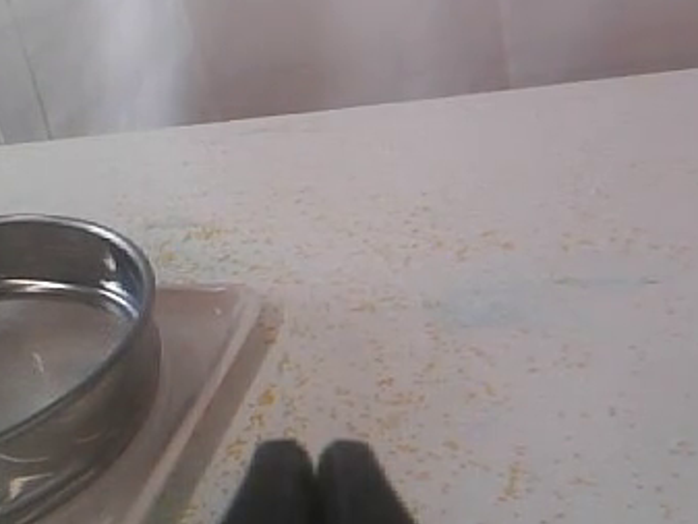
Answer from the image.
Along the camera's viewing axis, the spot at pixel (21,396) is 47 cm out.
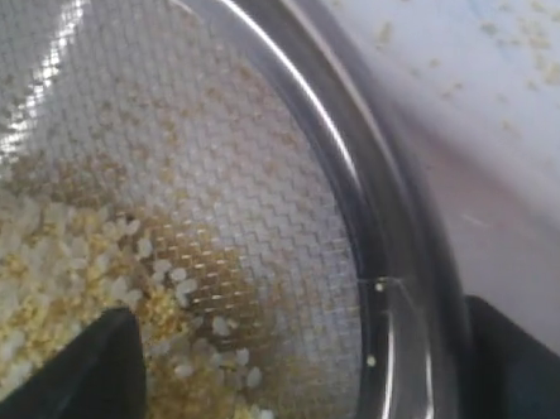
Along the camera's viewing axis, the spot at pixel (346,111) is 11 cm out.
